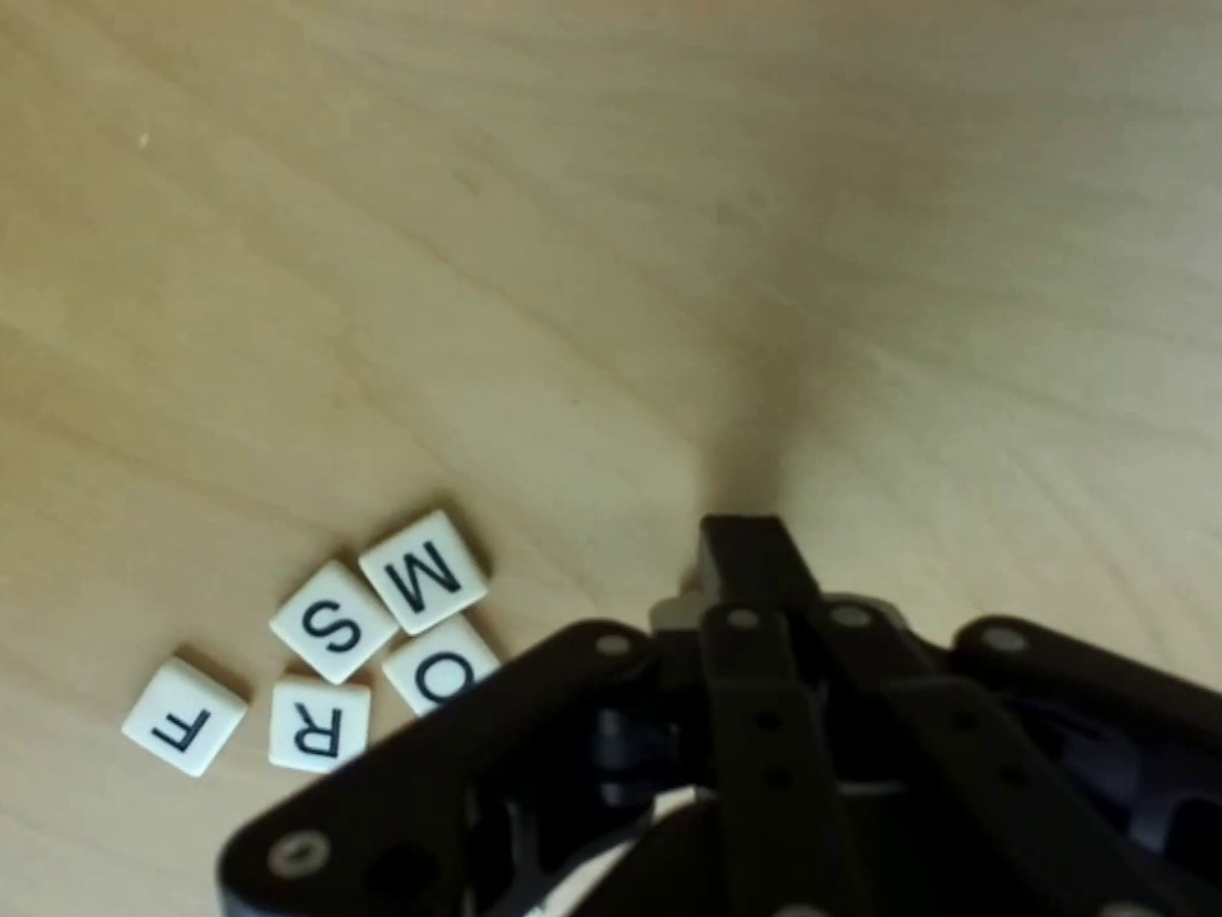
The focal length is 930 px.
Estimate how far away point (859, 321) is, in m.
0.16
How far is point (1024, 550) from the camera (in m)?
0.17
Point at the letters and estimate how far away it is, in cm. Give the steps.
Position in the image: (336, 625)
Opposite edges: (300, 588), (368, 660)
Size in the image = sqrt((368 - 300)^2 + (660 - 588)^2) = 99 px
Real size ≈ 1.9 cm
Depth = focal length * real size / size in the image = 930 * 1.9 / 99 = 17.8 cm
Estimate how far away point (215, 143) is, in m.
0.16
